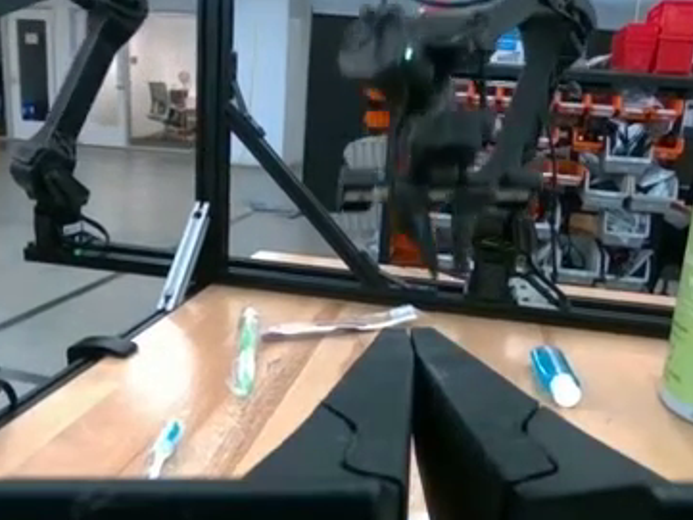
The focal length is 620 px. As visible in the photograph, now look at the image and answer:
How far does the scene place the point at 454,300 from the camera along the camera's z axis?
762mm

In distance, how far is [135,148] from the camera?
5.234m

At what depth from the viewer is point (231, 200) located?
83.5cm

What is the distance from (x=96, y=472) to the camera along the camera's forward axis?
41.6 cm

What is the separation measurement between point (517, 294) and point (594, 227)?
1.688m

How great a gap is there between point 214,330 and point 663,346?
0.502 meters

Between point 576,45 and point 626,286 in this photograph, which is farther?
point 626,286

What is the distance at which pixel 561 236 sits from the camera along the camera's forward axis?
236.9 cm

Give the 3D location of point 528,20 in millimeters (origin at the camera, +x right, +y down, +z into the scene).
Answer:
(211, -278, 708)

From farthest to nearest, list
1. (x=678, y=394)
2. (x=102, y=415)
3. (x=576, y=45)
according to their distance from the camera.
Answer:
1. (x=576, y=45)
2. (x=678, y=394)
3. (x=102, y=415)

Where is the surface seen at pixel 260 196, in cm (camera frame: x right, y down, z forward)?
(-63.4, -46.8, 454.7)

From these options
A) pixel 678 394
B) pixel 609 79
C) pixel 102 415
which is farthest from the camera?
pixel 609 79

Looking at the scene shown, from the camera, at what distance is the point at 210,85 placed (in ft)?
2.478

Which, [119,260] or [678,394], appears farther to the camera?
[119,260]

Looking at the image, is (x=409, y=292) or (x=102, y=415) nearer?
(x=102, y=415)

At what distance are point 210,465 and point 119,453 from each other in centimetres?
6.6

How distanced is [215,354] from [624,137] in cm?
201.0

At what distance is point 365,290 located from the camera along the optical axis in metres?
0.780

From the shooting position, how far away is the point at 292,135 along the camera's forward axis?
16.737 ft

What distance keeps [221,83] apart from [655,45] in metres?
1.891

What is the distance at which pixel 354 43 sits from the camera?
0.540m

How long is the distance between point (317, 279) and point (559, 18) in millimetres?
431

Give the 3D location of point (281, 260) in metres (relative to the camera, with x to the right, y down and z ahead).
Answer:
(-0.098, -0.001, 0.931)
